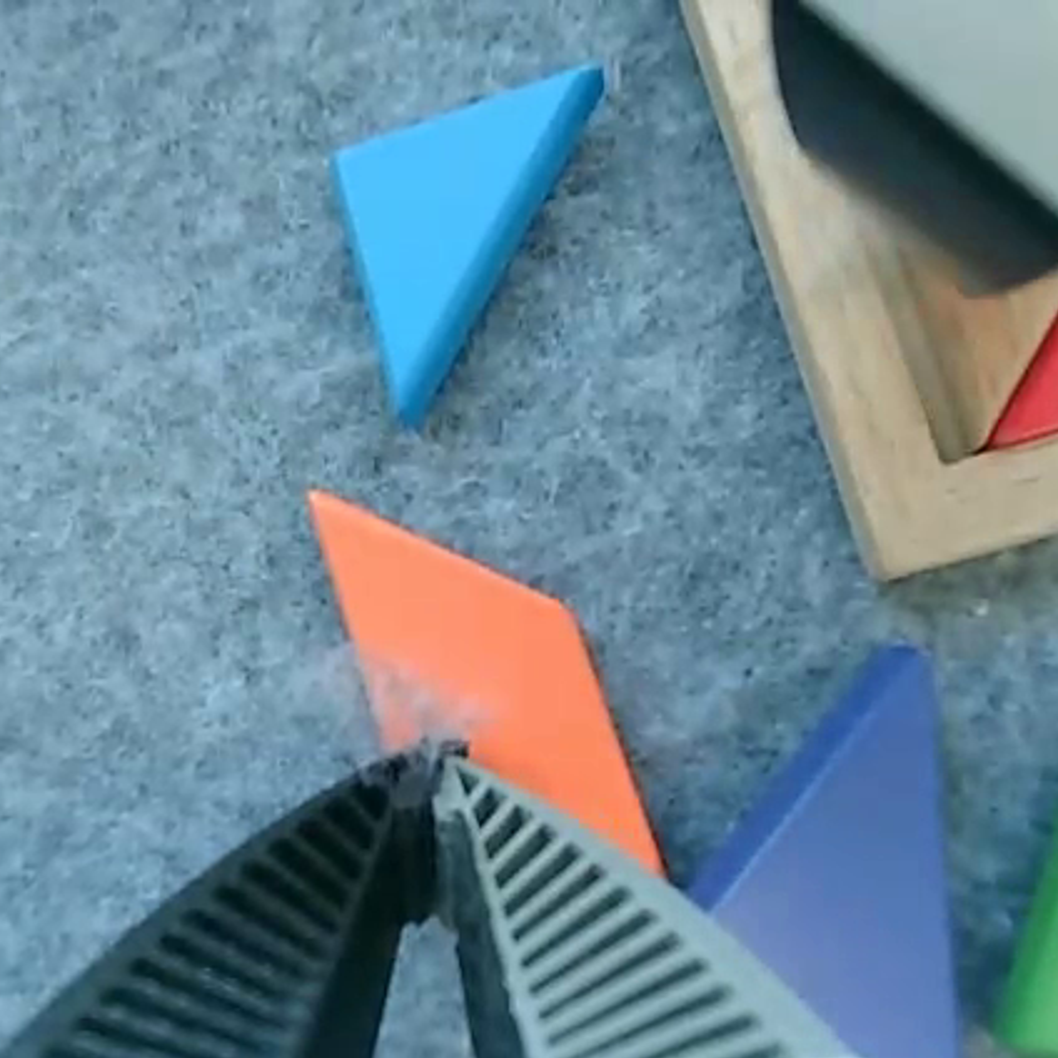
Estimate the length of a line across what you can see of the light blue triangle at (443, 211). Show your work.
True span ≈ 2.5 cm
Edges: (336, 152), (515, 251)
Span in pixels = √((515 - 336)² + (251 - 152)²) = 205 px
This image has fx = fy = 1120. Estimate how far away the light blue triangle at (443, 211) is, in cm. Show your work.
Depth = focal length × true span / span in pixels = 1120 × 2.5 / 205 = 13.7 cm
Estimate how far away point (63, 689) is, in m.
0.145
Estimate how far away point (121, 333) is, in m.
0.148
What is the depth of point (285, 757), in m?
0.140
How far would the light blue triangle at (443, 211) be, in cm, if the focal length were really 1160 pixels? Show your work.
Depth = focal length × true span / span in pixels = 1160 × 2.5 / 205 = 14.1 cm
